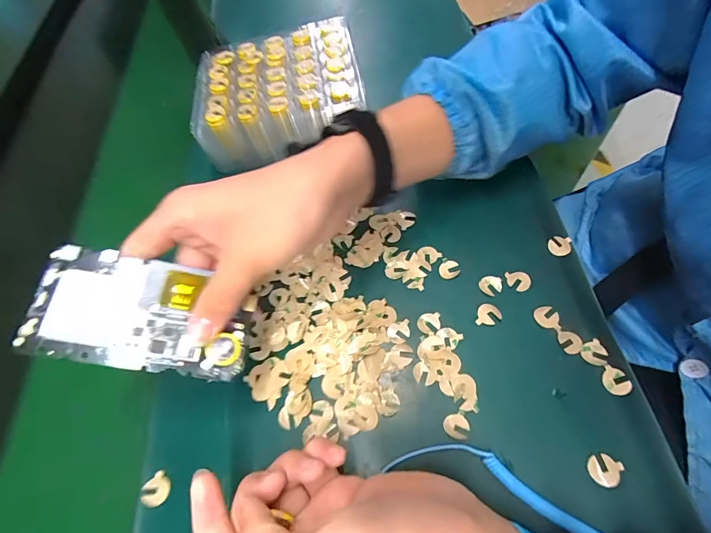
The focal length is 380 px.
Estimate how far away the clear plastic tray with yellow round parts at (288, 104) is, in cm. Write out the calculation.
Endpoints: (190, 123), (360, 73)
True size ~ 19.4 cm
Apparent size = sqrt((360 - 190)**2 + (123 - 73)**2) = 177 px
Distance from the camera = focal length * true size / apparent size = 380 * 19.4 / 177 = 41.6 cm
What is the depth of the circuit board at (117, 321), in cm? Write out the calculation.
Endpoints: (34, 296), (248, 330)
True size ~ 13.6 cm
Apparent size = sqrt((248 - 34)**2 + (330 - 296)**2) = 217 px
Distance from the camera = focal length * true size / apparent size = 380 * 13.6 / 217 = 23.8 cm
